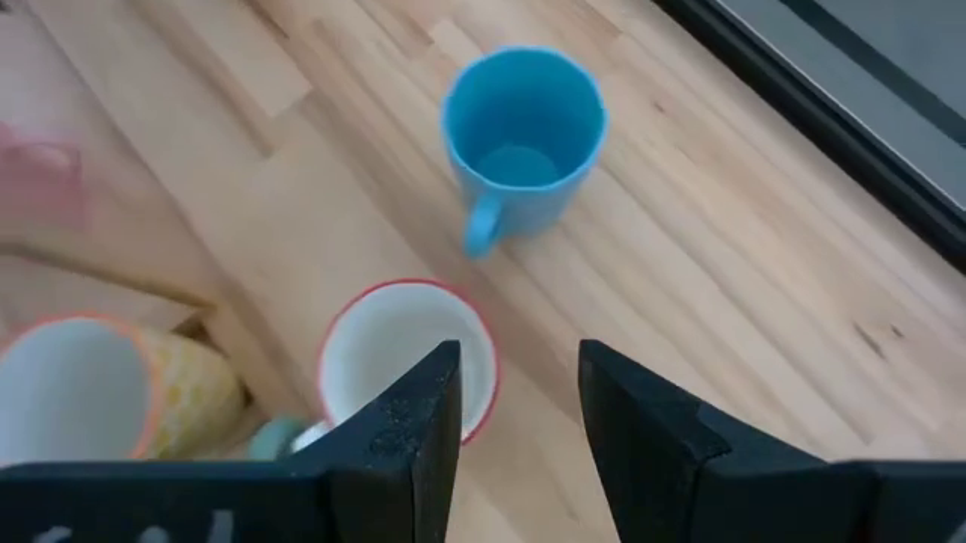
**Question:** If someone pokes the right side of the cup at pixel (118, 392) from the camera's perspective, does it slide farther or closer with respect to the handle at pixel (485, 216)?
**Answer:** farther

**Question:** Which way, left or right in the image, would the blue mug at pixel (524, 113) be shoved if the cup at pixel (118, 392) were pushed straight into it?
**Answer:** right

